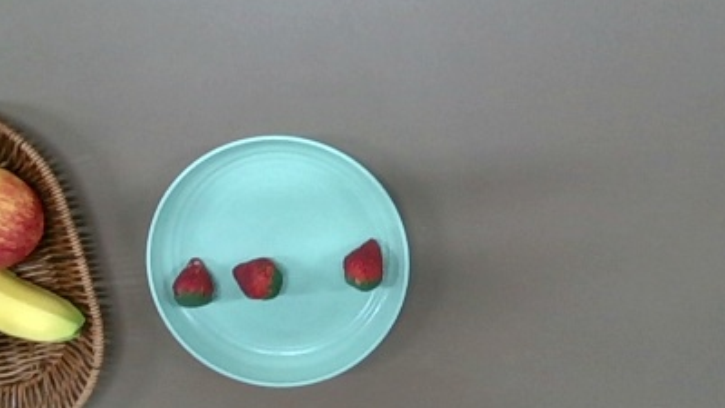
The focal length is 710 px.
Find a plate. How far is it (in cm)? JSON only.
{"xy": [278, 189], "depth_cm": 53.6}
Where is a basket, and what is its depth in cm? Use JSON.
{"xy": [24, 396], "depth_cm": 57.0}
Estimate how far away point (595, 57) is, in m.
0.513
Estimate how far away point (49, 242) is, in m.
0.541
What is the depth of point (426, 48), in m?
0.516
